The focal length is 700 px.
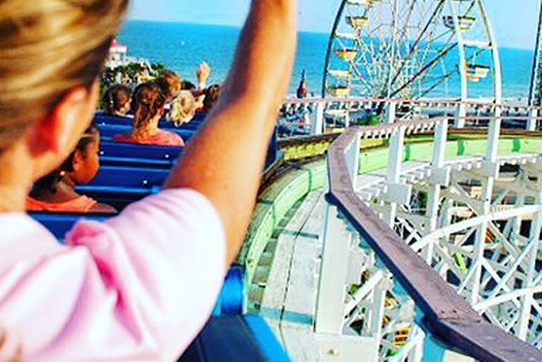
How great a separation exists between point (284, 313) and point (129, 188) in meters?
0.84

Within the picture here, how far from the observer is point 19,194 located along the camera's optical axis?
715 mm

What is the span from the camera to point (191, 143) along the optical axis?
824 millimetres

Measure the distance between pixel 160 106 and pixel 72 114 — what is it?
279 cm

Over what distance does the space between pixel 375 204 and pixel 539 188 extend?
346cm

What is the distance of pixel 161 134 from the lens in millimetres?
3508

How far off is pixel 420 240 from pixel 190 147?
715cm

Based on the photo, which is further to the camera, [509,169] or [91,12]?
[509,169]

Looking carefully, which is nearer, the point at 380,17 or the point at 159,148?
the point at 159,148

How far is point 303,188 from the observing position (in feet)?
19.3

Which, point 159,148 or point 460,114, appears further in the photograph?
point 460,114

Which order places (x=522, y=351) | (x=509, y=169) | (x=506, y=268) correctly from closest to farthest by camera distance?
(x=522, y=351) → (x=506, y=268) → (x=509, y=169)

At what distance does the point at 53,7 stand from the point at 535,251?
10.8m

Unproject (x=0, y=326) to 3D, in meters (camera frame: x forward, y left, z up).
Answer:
(0.62, 0.24, -0.13)

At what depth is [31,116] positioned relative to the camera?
643 mm

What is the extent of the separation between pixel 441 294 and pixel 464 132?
9.98 m

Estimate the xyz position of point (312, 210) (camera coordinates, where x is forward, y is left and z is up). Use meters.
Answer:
(5.04, -0.29, -0.21)

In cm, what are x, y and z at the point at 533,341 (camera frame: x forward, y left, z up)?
(1116, -410, -250)

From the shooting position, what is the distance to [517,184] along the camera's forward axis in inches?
443

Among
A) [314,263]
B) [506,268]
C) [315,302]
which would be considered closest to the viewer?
[315,302]

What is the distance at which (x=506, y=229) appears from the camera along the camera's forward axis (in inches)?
498

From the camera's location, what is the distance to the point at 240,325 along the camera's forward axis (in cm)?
144

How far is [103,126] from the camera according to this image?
13.7 feet
